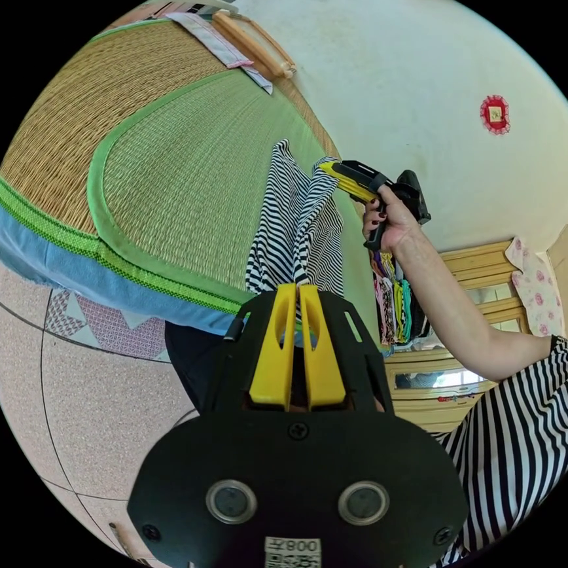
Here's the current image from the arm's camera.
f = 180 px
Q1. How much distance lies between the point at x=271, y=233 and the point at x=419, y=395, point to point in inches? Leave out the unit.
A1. 119.7

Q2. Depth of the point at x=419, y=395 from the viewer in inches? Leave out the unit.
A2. 74.7

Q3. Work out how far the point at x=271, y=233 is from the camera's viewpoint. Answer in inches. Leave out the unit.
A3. 13.0

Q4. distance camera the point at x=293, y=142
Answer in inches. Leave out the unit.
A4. 22.3

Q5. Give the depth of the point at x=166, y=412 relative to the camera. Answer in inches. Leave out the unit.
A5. 25.6

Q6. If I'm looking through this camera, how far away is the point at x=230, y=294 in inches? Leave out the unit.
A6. 9.8

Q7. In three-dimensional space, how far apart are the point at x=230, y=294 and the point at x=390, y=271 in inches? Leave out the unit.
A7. 59.2

